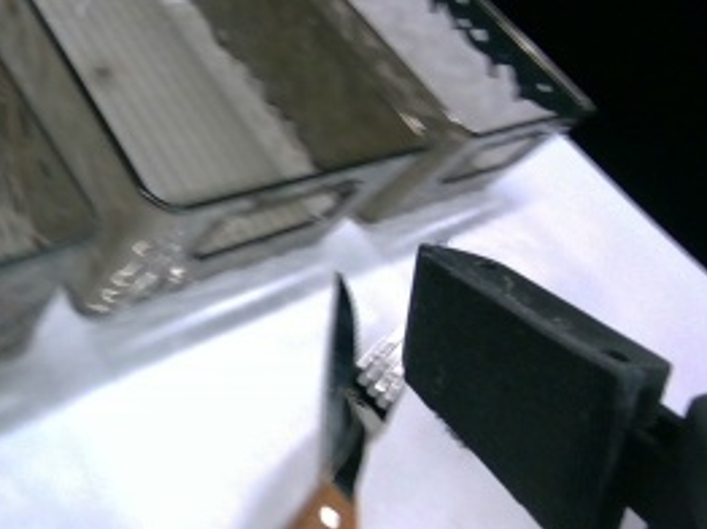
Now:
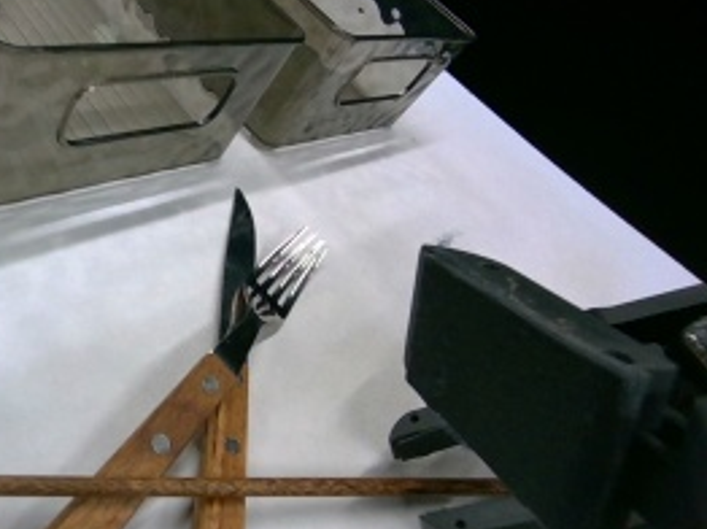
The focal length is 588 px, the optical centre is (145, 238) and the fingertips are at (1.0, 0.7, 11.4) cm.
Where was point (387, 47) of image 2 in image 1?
[504, 136]
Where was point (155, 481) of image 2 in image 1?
out of view
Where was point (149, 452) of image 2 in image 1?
out of view
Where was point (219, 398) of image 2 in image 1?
out of view
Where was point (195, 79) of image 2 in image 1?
[321, 193]
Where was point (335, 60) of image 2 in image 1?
[451, 152]
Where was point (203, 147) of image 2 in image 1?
[311, 235]
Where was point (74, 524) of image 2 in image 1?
out of view
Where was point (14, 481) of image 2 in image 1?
out of view
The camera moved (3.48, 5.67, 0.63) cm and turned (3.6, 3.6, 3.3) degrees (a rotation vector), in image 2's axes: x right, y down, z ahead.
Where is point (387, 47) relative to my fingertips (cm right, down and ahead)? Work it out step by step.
In image 1: (504, 136)
Lens distortion: small
Without the rotation = (504, 136) rotated by (-3.6, -3.6, -3.3) degrees = (447, 158)
Disparity in y = 158 - 47 = 111 px
Pixels from centre = 158 - 238 = -80 px
Depth = (focal length * move down - pixels from centre * move ahead) / disparity = (588 * 5.67 - (-80) * 0.63) / 111 = (3333.96 - (-50.4)) / 111 = 3384.36 / 111 = 30.5 cm
Right of the camera = (x - centre x) * depth / focal length = (387 - 145) * 30.5 / 588 = 12.6 cm
Down from the camera = (y - centre y) * depth / focal length = (47 - 238) * 30.5 / 588 = -9.9 cm
Offset = (right, down, depth) - fingertips = (12.6, -9.9, 30.5) - (1.0, 0.7, 11.4) = (11.6, -10.6, 19.1) cm
If I closed now, would that point be between the fingertips? no
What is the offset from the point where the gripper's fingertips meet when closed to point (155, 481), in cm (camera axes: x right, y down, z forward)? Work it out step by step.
In image 1: out of view, so can't triangulate
Depth by eye: about 16.9 cm
Right of the camera = (x - centre x) * depth / focal length = (155 - 145) * 16.9 / 588 = 0.3 cm
Down from the camera = (y - centre y) * depth / focal length = (481 - 238) * 16.9 / 588 = 7.0 cm
Offset = (right, down, depth) - fingertips = (0.3, 7.0, 16.9) - (1.0, 0.7, 11.4) = (-0.7, 6.3, 5.5) cm
If I closed now, would that point be between the fingertips? no
